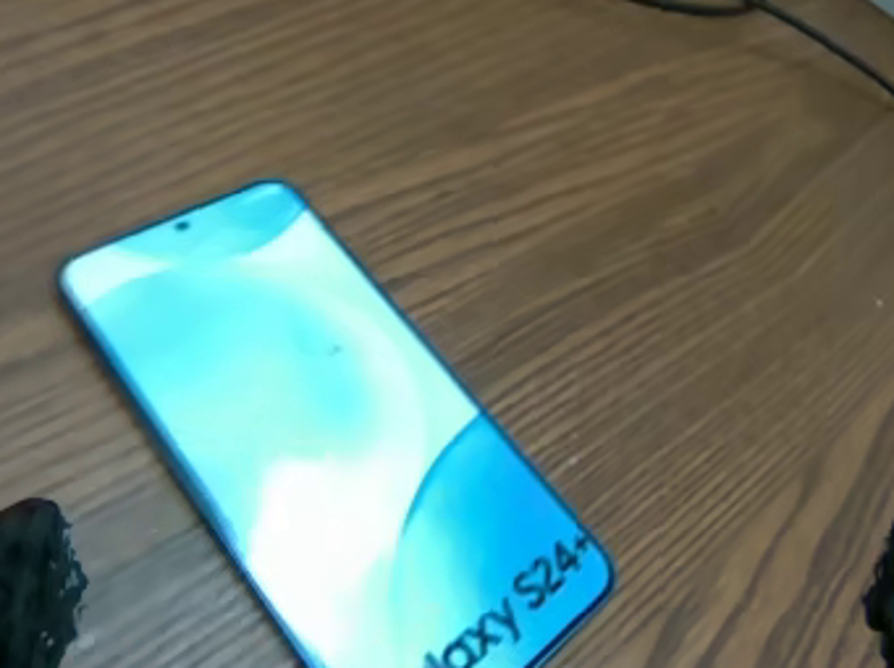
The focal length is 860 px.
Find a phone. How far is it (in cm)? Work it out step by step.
Pixel: (420, 559)
Edge pixels: (220, 536), (434, 355)
Span in pixels = √((434 - 220)² + (536 - 355)²) = 280 px
Physical span ≈ 7.4 cm
Distance = focal length · physical span / span in pixels = 860 · 7.4 / 280 = 22.7 cm
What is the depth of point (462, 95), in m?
0.337
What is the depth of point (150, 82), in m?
0.293
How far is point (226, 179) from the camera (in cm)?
27.6
